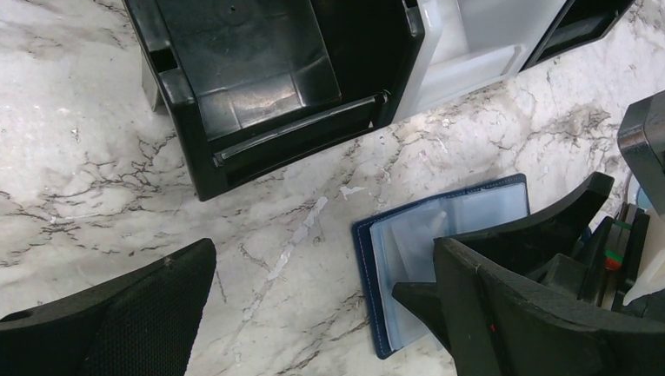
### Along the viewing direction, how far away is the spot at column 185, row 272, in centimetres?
I'd estimate 12.0 cm.

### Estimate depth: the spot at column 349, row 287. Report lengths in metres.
That's 0.258 m.

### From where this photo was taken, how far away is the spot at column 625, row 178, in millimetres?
Around 409 mm.

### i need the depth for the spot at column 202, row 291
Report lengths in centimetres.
It's 13.4 cm away.

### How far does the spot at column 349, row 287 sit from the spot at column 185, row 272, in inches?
Best guess: 6.1 in.

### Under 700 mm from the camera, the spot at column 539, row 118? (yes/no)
yes

